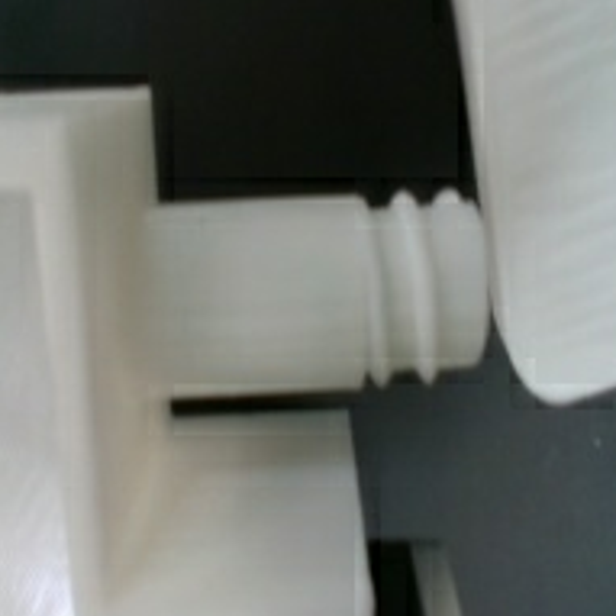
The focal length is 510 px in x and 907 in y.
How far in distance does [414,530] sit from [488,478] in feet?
0.06

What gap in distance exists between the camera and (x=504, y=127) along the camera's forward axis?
0.301ft

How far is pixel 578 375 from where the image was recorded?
9.7cm

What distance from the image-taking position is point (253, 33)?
4.48 inches

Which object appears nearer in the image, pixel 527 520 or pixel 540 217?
pixel 540 217

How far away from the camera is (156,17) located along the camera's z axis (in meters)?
0.12

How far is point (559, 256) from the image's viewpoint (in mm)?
94

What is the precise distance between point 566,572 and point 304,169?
0.276 ft

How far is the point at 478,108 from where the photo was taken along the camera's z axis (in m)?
0.09

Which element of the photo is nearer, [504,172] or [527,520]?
[504,172]

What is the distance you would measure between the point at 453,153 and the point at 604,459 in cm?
5.4

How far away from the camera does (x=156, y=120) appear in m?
0.12

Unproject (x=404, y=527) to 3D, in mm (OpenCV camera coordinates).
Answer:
(24, 31, 128)

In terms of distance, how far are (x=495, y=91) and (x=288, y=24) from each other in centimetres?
4.5

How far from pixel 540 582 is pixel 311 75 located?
8.9 centimetres

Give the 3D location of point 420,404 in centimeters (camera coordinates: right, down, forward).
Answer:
(2.7, 1.3, 12.3)

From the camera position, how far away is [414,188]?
115mm

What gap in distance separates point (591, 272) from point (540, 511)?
0.04 m

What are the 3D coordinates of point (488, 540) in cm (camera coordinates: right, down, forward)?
(4.5, 3.2, 12.6)

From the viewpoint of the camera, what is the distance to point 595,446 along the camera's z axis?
0.12 metres
